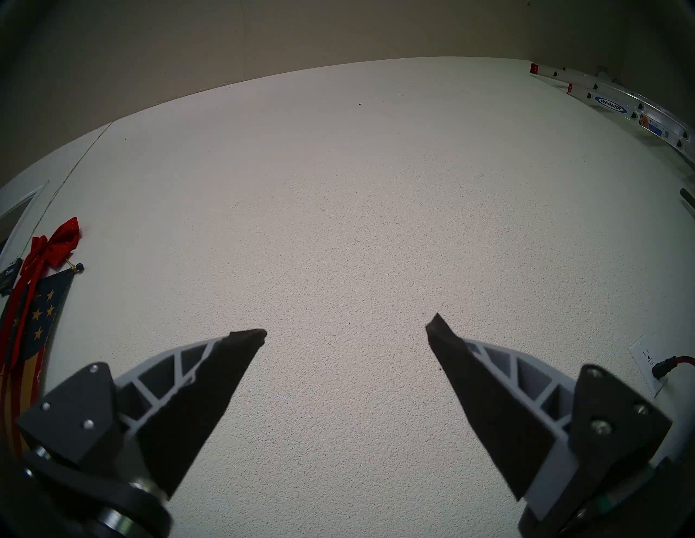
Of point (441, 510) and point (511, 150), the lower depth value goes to point (441, 510).
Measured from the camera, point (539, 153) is 76.5 centimetres away.
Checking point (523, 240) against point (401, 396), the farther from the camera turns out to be point (523, 240).
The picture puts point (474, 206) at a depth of 61.1 centimetres.
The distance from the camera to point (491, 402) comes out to 6.9 centimetres.
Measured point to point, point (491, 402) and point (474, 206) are 63.0 centimetres apart.
